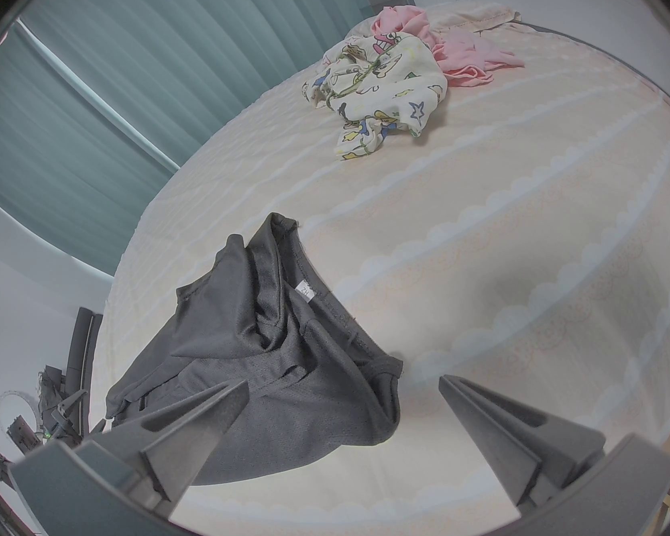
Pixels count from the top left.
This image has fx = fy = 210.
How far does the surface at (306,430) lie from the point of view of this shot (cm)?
Maybe 11.0 cm.
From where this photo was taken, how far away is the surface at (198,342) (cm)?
It's 17.4 cm away.
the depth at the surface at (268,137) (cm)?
Maybe 40.4 cm.
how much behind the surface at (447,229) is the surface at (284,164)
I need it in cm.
Something like 15.6 cm.
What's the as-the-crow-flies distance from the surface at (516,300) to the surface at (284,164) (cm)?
Roughly 32.5 cm.
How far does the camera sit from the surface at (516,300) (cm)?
10.0 cm from the camera.
